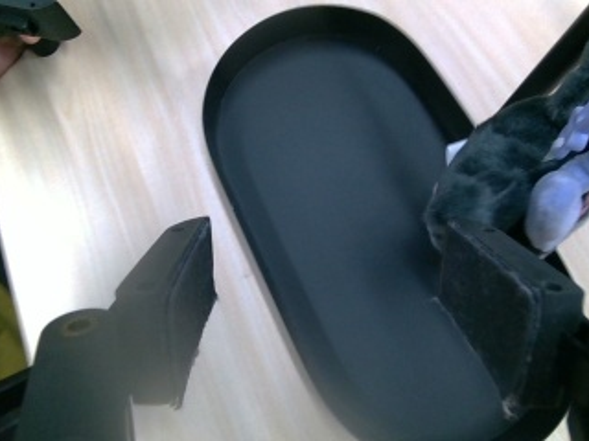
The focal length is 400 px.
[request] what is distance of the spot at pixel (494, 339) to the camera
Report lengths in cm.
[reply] About 8 cm
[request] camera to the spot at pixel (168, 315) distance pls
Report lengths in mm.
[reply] About 69 mm
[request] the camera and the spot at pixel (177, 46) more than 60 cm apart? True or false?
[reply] False
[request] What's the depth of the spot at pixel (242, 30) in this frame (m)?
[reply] About 0.31 m
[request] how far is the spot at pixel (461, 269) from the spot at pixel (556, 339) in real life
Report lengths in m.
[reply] About 0.03 m
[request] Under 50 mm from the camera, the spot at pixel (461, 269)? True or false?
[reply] False
